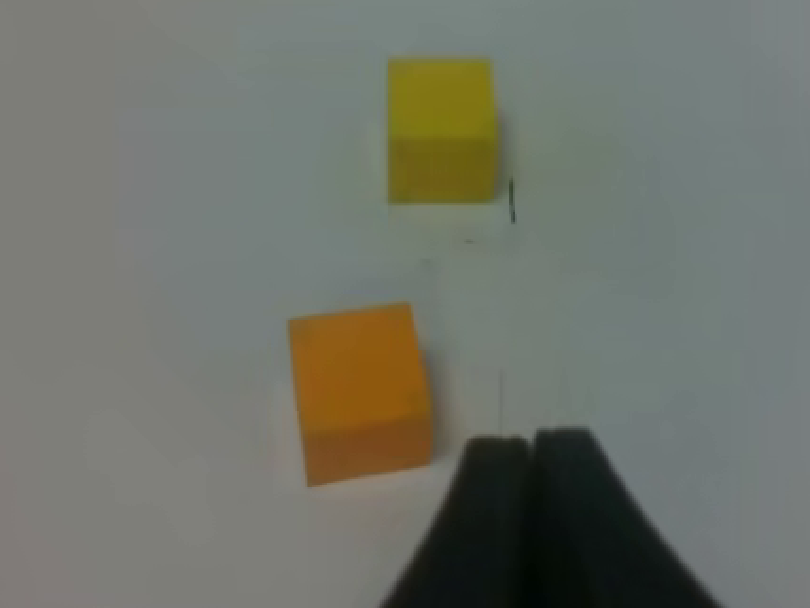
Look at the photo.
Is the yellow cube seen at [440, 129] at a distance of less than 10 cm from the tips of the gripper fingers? No.
